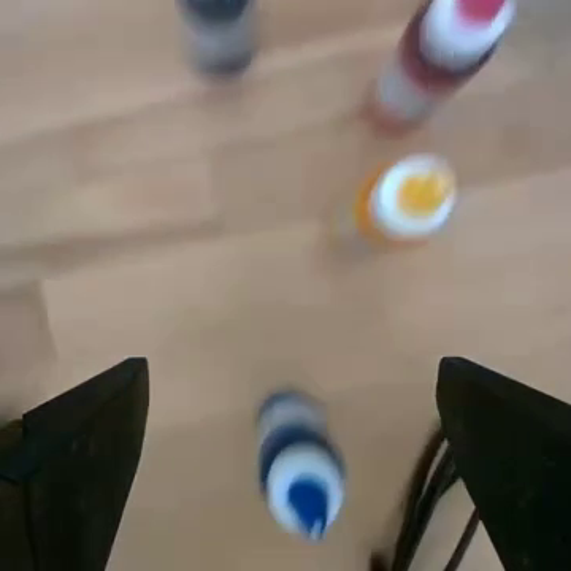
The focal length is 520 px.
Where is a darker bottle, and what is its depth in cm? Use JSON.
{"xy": [219, 35], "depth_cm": 23.3}
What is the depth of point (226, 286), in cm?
28.3
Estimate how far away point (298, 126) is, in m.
0.281
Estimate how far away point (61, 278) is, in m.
0.280
